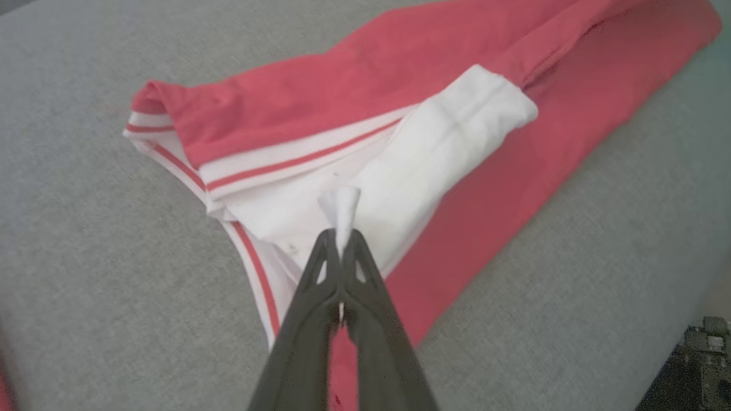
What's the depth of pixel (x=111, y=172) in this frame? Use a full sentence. The range from the camera to pixel (x=111, y=172) is 16.8 centimeters.
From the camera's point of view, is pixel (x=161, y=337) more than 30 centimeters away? No
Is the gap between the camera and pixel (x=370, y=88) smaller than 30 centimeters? Yes
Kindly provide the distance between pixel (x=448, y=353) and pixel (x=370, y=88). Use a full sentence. In the real scene, pixel (x=448, y=353) and pixel (x=370, y=88) are separated by 14.0 centimeters, point to point.
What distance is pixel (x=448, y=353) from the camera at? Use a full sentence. The range from the camera to pixel (x=448, y=353) is 16.3 centimeters.
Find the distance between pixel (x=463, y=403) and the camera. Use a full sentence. Along the camera's viewing axis, pixel (x=463, y=403) is 15.8 centimeters out.
